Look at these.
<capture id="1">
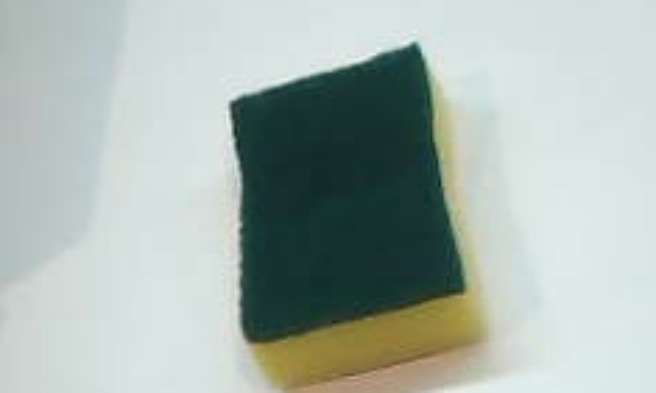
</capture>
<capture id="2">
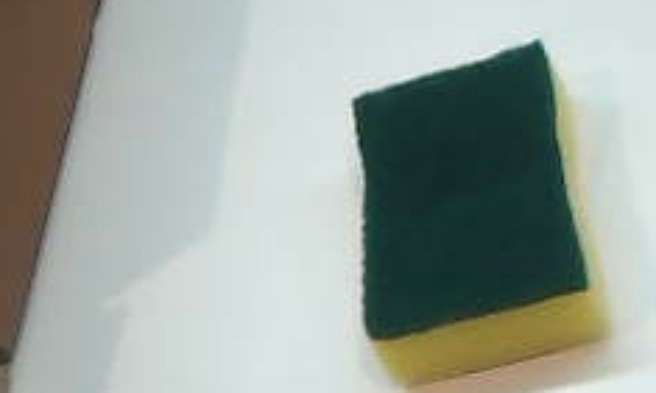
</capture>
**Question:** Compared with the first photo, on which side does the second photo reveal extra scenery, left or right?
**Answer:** Left

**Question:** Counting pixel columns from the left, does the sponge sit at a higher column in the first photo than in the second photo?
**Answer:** No

